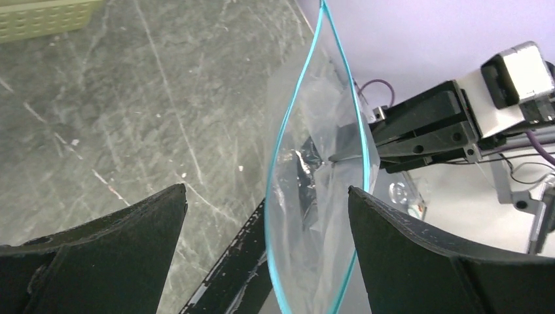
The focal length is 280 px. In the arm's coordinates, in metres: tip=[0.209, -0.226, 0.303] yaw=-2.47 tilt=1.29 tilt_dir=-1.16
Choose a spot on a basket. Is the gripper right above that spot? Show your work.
Basket: at (35, 19)
Where the gripper would land: (116, 221)
Gap right in the picture ≈ -0.123 m
Gap up in the picture ≈ 0.192 m
Picture right, in the arm's axes = (cos(yaw), sin(yaw)) = (cos(-2.47), sin(-2.47)) = (-0.783, -0.622)
Picture up, in the arm's axes = (-sin(yaw), cos(yaw)) = (0.622, -0.783)
Move = gap right · picture right + gap up · picture up = -0.123 · (-0.783, -0.622) + 0.192 · (0.622, -0.783) = (0.216, -0.074) m
Goal = tip + move = (0.209, -0.226) + (0.216, -0.074) = (0.425, -0.300) m
Length of the move = √(0.216² + (-0.074)²) = 0.228 m
Lined up (within 0.02 m)? 0.228 ≥ 0.02, so no
